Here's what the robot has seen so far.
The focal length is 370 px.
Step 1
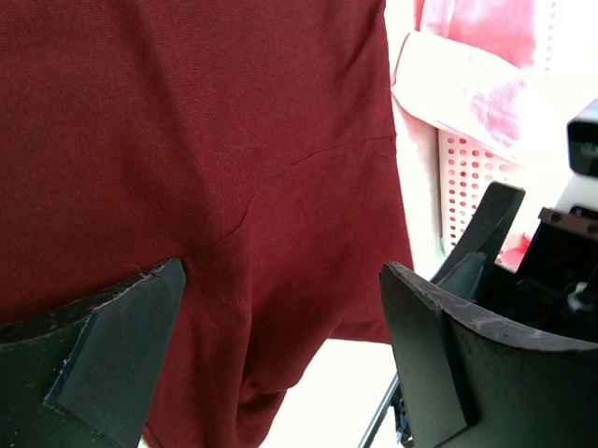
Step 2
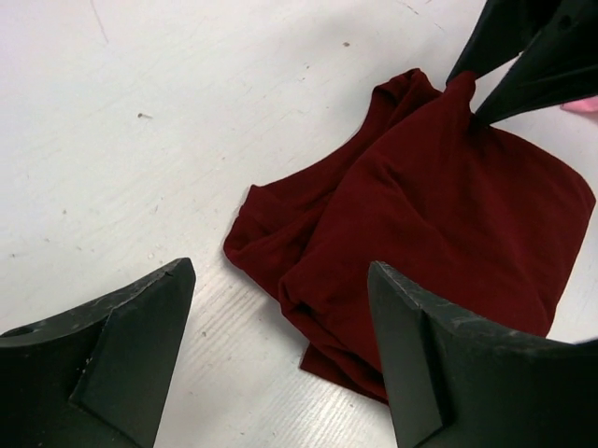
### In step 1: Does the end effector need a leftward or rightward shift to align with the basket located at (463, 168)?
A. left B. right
B. right

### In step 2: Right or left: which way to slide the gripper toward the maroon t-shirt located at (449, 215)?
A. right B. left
A. right

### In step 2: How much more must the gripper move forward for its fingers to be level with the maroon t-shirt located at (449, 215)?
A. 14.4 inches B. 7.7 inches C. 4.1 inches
C. 4.1 inches

